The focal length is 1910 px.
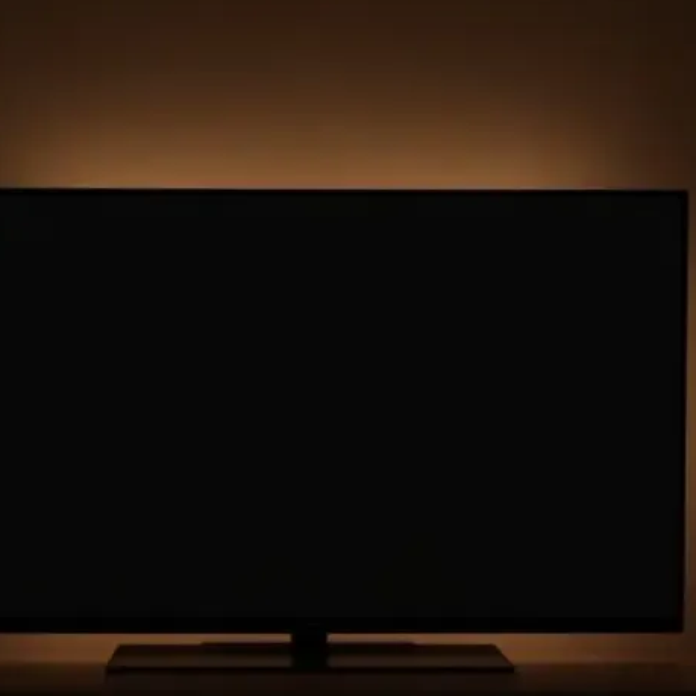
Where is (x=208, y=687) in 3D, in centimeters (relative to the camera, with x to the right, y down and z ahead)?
(-28, 67, 375)

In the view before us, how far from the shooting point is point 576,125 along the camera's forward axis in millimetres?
4357

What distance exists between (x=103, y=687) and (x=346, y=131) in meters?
1.39

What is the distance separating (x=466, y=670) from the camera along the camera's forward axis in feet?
12.8

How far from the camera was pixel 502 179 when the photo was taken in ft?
14.3

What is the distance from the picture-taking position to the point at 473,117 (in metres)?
4.35

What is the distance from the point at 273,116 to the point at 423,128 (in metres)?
0.34

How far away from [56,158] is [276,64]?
54 cm

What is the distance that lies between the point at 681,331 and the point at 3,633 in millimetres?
1573

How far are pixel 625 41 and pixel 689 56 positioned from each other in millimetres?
148

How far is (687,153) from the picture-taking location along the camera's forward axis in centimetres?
436

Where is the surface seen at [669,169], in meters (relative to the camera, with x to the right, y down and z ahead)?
(0.73, -0.40, 4.36)

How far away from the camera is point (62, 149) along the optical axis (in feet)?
14.2

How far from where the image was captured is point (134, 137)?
14.2 ft

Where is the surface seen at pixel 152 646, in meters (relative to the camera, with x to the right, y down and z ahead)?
(-0.42, 0.65, 4.11)

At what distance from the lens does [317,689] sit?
377 centimetres

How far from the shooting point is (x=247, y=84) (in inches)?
171

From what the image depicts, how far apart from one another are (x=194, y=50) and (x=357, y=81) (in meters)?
0.37
